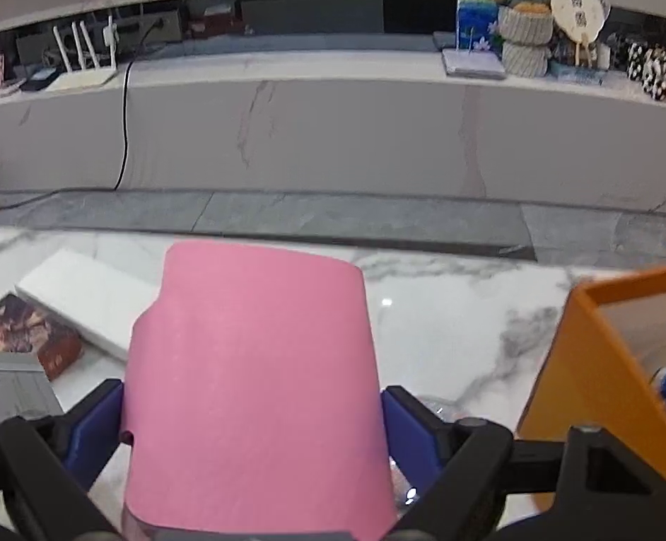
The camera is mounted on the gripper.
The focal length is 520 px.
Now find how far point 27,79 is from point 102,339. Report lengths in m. approximately 1.5 m
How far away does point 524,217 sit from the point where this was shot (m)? approximately 1.2 m
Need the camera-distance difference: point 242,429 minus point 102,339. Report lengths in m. approximately -0.2 m
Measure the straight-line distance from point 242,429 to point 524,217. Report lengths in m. approximately 1.2 m
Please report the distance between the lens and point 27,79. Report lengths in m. approximately 1.4 m
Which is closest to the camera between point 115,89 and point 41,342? point 41,342
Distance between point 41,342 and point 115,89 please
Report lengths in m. approximately 1.1 m
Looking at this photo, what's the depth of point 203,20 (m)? approximately 1.4 m
